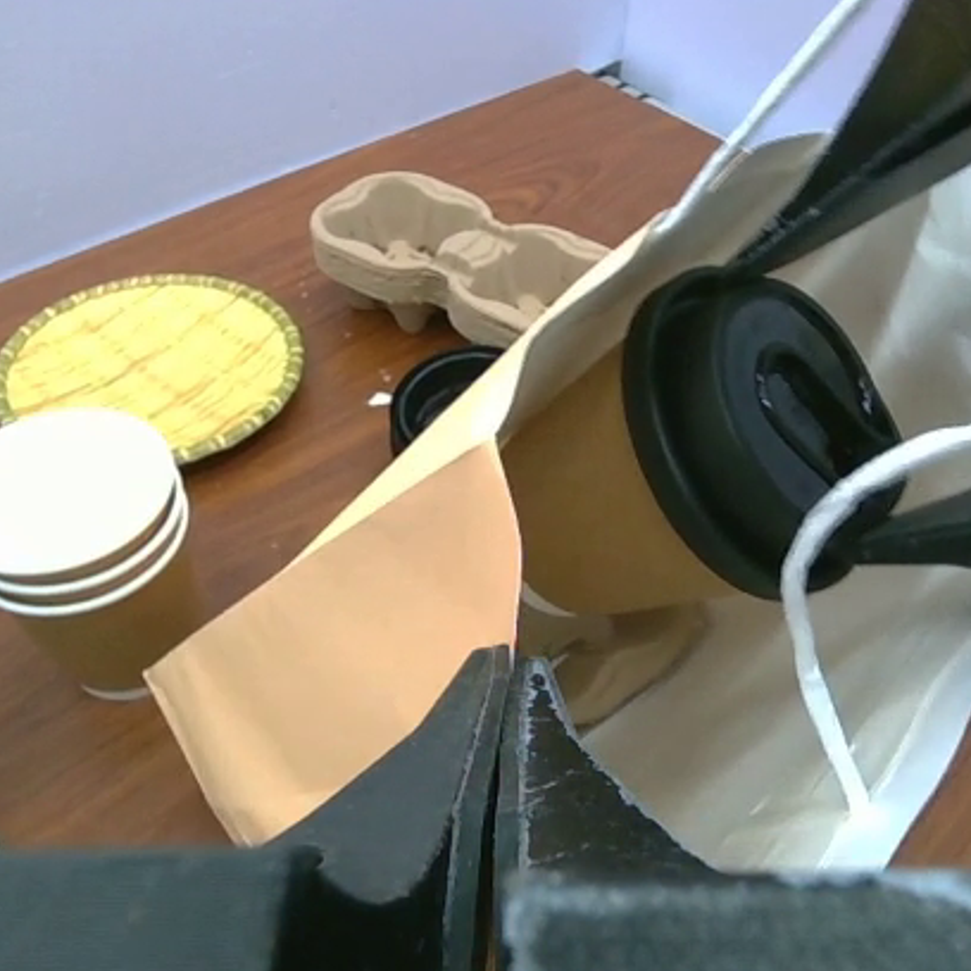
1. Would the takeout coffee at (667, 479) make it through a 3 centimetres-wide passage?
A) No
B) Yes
A
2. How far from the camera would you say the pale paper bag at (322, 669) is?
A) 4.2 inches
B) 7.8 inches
B
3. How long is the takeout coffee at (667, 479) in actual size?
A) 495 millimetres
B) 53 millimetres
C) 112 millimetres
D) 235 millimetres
C
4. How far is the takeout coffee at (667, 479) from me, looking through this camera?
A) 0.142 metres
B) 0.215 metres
B
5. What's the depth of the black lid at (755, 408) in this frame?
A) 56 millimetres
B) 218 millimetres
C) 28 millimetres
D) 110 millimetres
B
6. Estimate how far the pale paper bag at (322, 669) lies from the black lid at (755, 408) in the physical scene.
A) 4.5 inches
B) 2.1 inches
A
